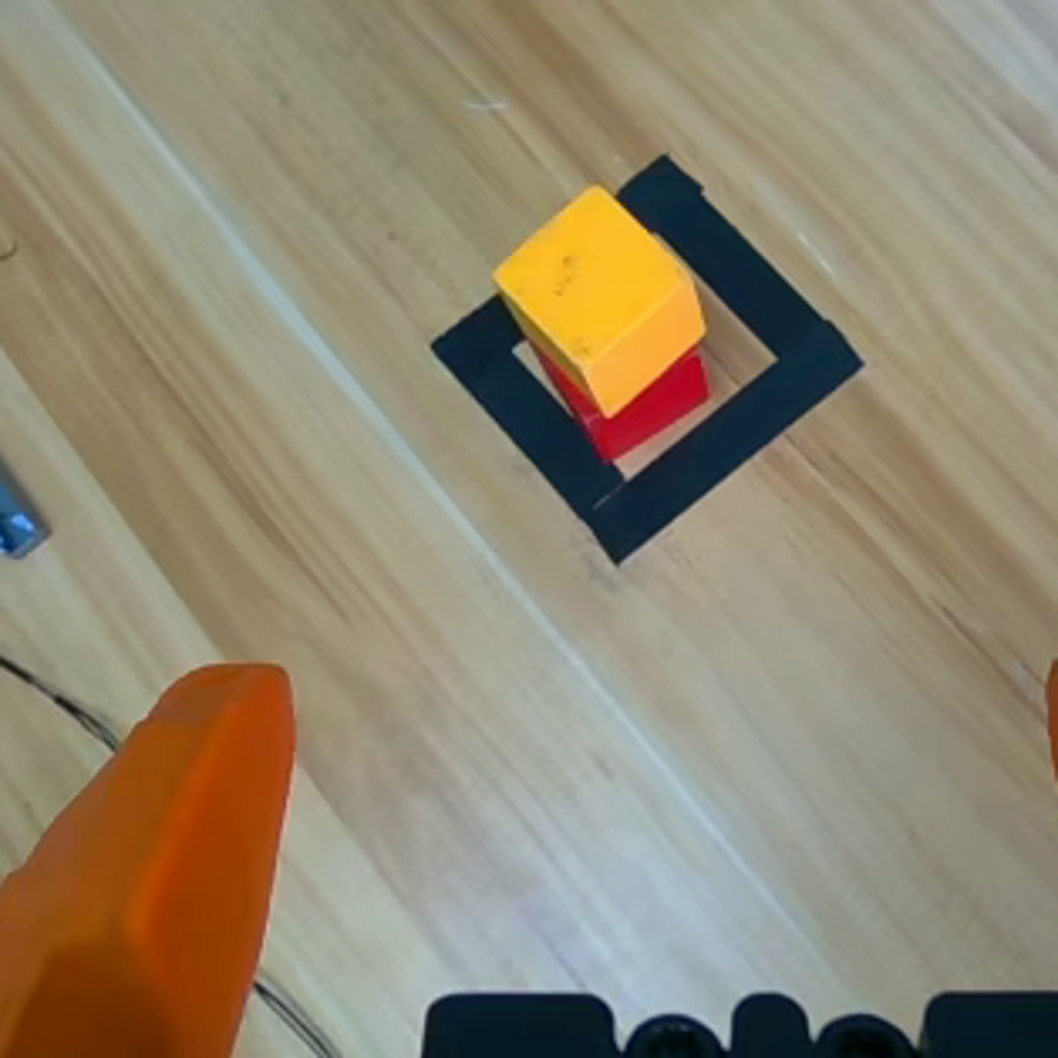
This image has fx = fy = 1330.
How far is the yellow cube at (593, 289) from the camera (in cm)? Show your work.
Real size ~ 5.1 cm
Endpoints: (538, 234), (670, 365)
Size in the image = sqrt((670 - 538)**2 + (365 - 234)**2) = 186 px
Distance from the camera = focal length * real size / size in the image = 1330 * 5.1 / 186 = 36.5 cm
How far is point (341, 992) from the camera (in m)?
0.41
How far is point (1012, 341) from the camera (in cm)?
41.7
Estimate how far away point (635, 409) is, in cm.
40.6
